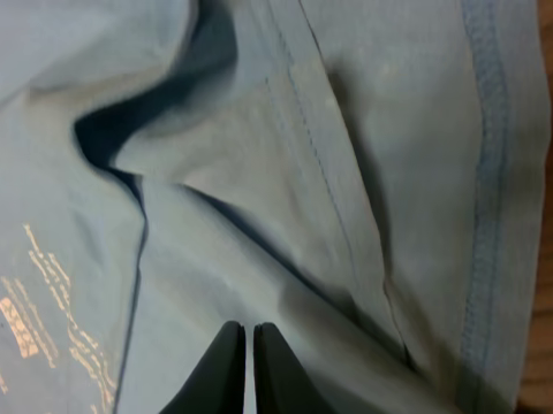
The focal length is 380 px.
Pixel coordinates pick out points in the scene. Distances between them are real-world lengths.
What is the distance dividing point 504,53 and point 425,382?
9.9 centimetres

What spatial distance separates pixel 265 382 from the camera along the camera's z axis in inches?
2.68

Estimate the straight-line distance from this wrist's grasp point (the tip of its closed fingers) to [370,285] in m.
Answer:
0.048

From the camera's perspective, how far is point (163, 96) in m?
0.142

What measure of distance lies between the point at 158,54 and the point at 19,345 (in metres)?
0.212

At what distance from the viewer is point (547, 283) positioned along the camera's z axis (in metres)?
0.104

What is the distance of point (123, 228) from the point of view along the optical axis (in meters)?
0.165

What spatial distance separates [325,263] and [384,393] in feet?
0.153

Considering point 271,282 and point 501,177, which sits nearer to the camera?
point 501,177

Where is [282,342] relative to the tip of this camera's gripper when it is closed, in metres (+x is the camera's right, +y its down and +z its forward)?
(0.009, -0.006, -0.015)

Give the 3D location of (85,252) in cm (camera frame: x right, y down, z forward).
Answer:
(-9.6, 2.3, 18.1)

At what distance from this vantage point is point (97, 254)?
0.582ft

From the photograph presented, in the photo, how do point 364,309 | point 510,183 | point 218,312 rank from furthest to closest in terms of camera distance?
point 218,312, point 364,309, point 510,183

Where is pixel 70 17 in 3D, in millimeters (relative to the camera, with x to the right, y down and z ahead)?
(-89, -82, 154)

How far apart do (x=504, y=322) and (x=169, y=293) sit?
12.3cm

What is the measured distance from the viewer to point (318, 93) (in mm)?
118

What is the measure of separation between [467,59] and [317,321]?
9.2 cm

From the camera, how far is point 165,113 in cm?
14.4

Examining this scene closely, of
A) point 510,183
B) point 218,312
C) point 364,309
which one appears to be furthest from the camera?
point 218,312

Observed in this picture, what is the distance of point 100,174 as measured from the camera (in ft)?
0.520

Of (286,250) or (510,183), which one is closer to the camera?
(510,183)

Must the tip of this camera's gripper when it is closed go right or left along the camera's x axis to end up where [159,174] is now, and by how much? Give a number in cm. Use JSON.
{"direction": "left", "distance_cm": 3.9}

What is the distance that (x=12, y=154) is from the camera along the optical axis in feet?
0.624

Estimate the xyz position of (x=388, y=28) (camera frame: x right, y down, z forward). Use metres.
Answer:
(0.031, -0.050, 0.106)

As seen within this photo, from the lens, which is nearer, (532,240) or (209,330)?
(532,240)

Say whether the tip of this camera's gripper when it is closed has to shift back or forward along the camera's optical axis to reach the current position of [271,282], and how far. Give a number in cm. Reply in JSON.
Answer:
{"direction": "forward", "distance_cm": 4.4}

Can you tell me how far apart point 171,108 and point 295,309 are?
89mm
